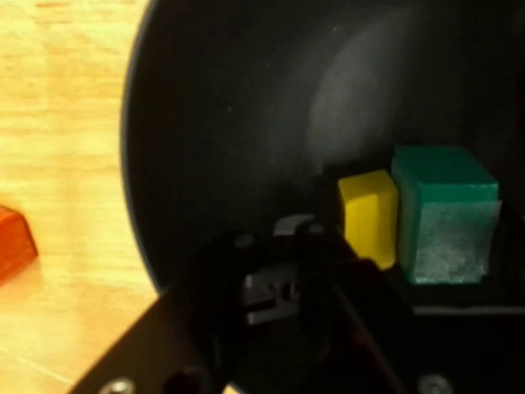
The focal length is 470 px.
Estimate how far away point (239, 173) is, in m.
0.164
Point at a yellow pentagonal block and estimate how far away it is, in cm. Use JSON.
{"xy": [367, 189], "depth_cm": 15.8}
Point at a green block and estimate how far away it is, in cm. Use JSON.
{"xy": [446, 185], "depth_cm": 13.9}
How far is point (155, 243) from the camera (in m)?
0.133
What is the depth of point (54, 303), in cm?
21.8
